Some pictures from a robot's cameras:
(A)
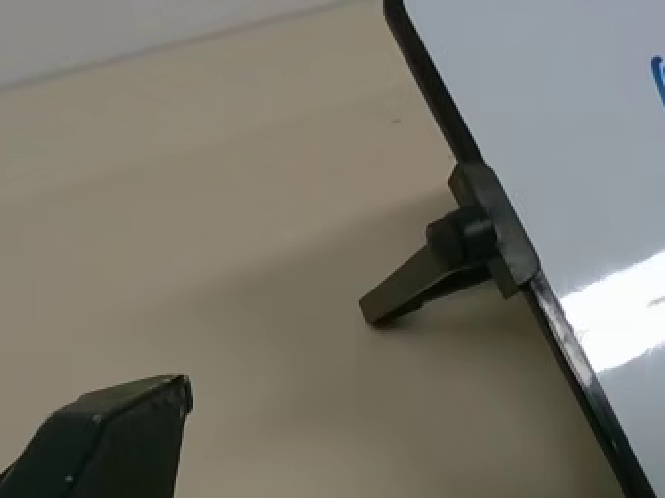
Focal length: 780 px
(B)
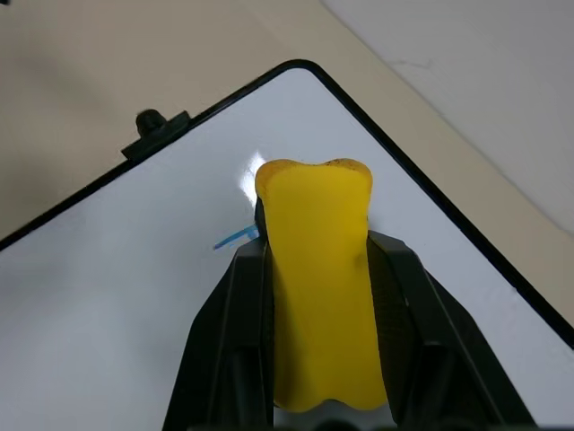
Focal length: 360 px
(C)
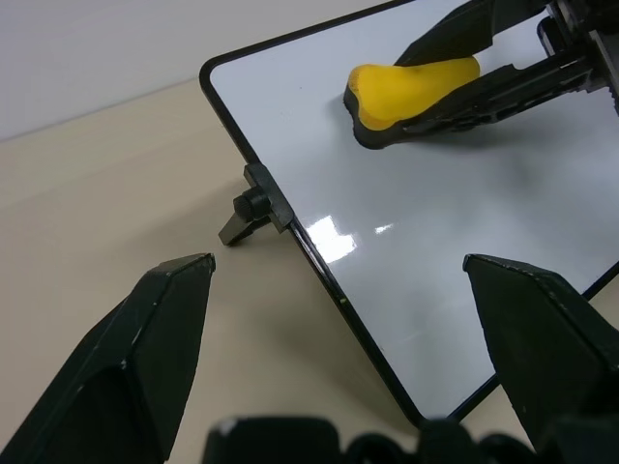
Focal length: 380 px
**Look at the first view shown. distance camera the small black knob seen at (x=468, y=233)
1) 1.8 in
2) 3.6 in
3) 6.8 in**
3

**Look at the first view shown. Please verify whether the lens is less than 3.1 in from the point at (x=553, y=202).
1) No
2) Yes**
1

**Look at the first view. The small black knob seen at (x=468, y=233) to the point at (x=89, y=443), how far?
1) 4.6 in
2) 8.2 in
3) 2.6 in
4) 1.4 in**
1

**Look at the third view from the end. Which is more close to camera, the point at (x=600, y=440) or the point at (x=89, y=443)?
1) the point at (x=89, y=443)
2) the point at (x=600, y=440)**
1

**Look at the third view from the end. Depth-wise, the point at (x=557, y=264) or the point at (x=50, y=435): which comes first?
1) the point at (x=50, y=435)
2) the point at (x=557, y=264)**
1

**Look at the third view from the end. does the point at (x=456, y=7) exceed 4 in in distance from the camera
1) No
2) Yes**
2

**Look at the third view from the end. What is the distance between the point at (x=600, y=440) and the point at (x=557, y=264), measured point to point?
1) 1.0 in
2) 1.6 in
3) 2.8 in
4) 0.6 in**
2

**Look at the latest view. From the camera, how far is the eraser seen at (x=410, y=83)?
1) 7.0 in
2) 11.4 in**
1

